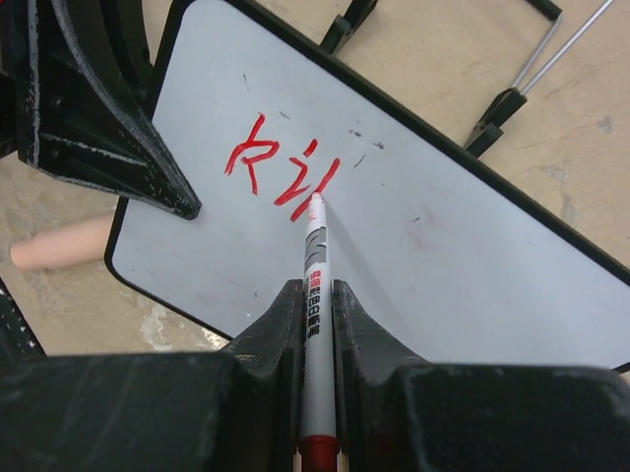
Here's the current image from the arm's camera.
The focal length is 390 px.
Along the viewing direction, how far away is the surface at (317, 164) in m? No need to be exact.
Answer: ~0.18 m.
How far into the scene is the surface at (560, 137), counting from the camera in m? No need to be exact.
Answer: ~0.35 m.
camera to the surface at (541, 93) distance pls
Measure in m. No need to be exact.
Answer: ~0.35 m.
Please report the distance between the lens and the surface at (463, 17). Measure in m. No need to be exact.
Answer: ~0.35 m.
I need to know which is nearer the camera, the surface at (294, 260) or the surface at (326, 90).
Answer: The surface at (326, 90).
Guess how far the surface at (282, 46) is from the lens. Measure in m. No need to be exact.
Answer: ~0.15 m.
how far between the surface at (326, 90) and the surface at (317, 164)
Measure in m. No need to be exact.
Answer: ~0.03 m.
